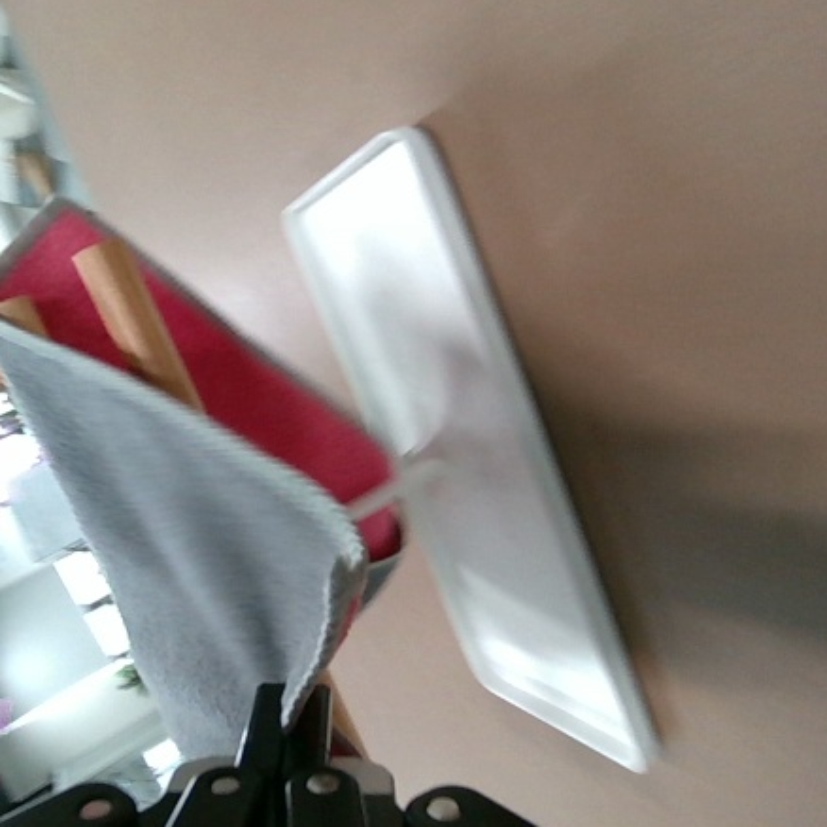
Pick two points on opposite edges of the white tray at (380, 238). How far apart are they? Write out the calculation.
True size ~ 23.6 cm
Edge pixels: (348, 161), (596, 751)
Apparent size = sqrt((596 - 348)**2 + (751 - 161)**2) = 640 px
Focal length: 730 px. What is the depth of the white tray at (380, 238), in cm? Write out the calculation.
Depth = focal length * true size / apparent size = 730 * 23.6 / 640 = 26.9 cm
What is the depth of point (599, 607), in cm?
24.1
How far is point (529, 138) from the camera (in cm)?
18.0
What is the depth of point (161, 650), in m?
0.215
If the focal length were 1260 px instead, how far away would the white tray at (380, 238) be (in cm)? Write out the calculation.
Depth = focal length * true size / apparent size = 1260 * 23.6 / 640 = 46.5 cm
